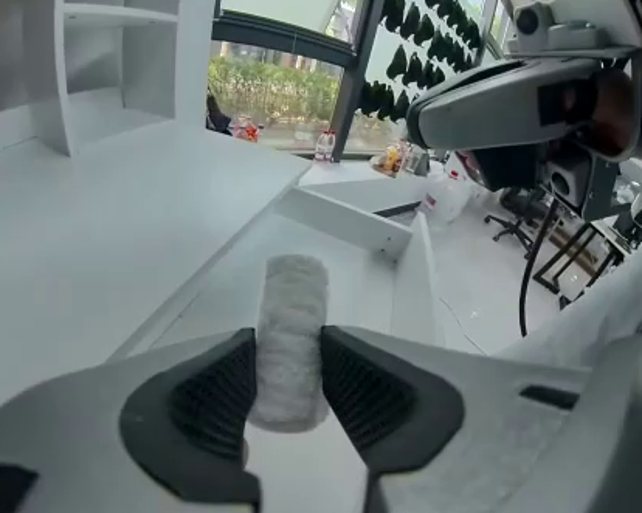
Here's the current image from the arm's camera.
Can the camera see the small white fuzzy cylinder right now? (Y/N)
=> Y
